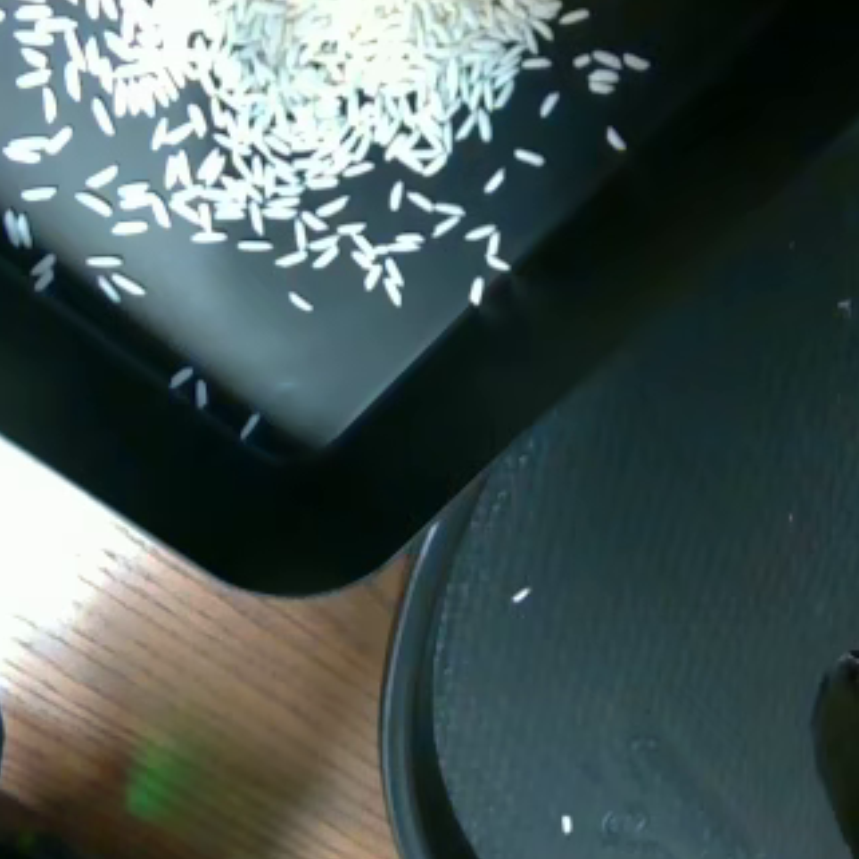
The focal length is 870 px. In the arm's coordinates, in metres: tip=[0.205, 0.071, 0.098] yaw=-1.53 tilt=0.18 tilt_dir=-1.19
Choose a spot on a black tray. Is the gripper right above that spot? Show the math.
Black tray: at (394, 392)
Where the gripper would land: (328, 359)
Offset right in the image: about 0.015 m
Offset up in the image: about -0.009 m
Image right, in the arm's axes = (cos(yaw), sin(yaw)) = (cos(-1.53), sin(-1.53)) = (0.041, -0.999)
Image up, in the arm's axes = (-sin(yaw), cos(yaw)) = (0.999, 0.041)
Move = offset right * image right + offset up * image up = 0.015 * (0.041, -0.999) + (-0.009) * (0.999, 0.041) = (-0.008, -0.015) m
Goal = tip + move = (0.205, 0.071) + (-0.008, -0.015) = (0.197, 0.056) m
Distance to move = sqrt((-0.008)^2 + (-0.015)^2) = 0.017 m
Lined up (within 0.02 m)? 0.017 < 0.02, so yes
